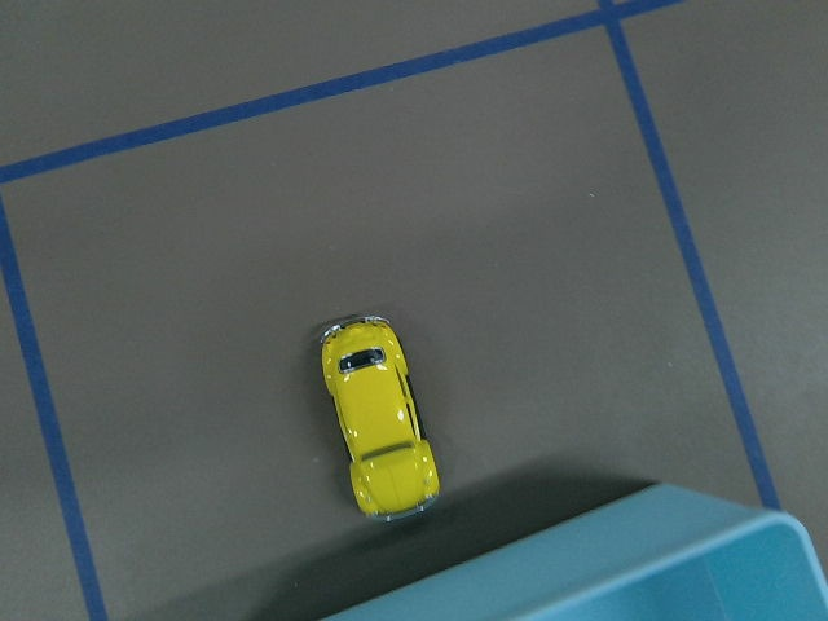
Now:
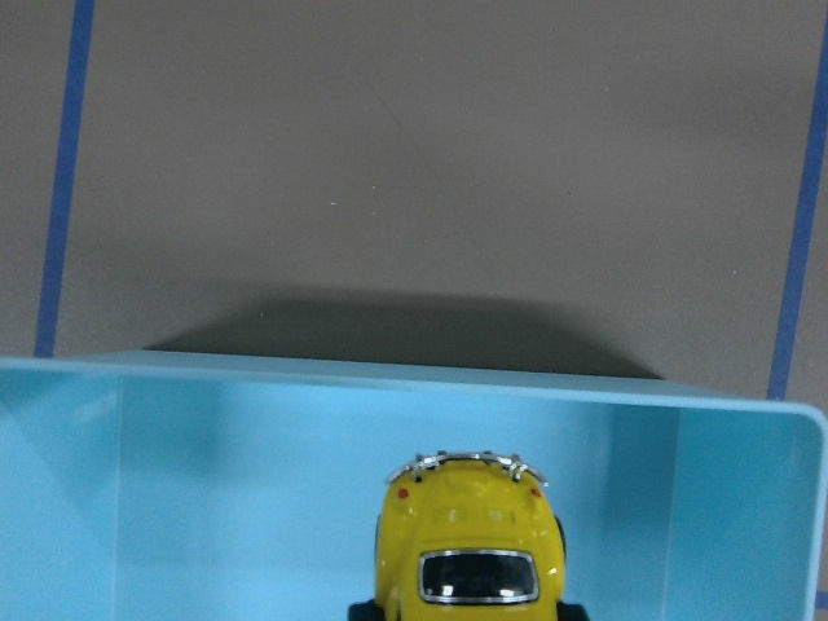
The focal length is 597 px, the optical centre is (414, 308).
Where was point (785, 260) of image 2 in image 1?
[742, 436]
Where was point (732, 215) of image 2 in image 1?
[688, 418]
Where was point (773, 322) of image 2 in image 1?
[753, 487]
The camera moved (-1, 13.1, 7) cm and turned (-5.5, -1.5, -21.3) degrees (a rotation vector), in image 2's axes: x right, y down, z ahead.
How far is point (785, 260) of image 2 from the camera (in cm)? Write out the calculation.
Same point in image 1: (742, 436)
Lens distortion: small
With the camera's turn undone = (742, 436) rotated by (5.5, 1.5, 21.3) degrees = (696, 491)
Parallax in y = 491 - 260 = 231 px
Pixels from centre = 491 - 308 = 183 px
Depth = (focal length * move down - pixels from centre * move ahead) / parallax = (597 * 13.1 - 183 * 7) / 231 = (7820.7 - 1281) / 231 = 6539.7 / 231 = 28.3 cm
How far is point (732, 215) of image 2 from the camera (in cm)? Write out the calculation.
Same point in image 1: (688, 418)
Lens distortion: small
With the camera's turn undone = (688, 418) rotated by (5.5, 1.5, 21.3) degrees = (653, 455)
Parallax in y = 455 - 215 = 240 px
Pixels from centre = 455 - 308 = 147 px
Depth = (focal length * move down - pixels from centre * move ahead) / parallax = (597 * 13.1 - 147 * 7) / 240 = (7820.7 - 1029) / 240 = 6791.7 / 240 = 28.3 cm
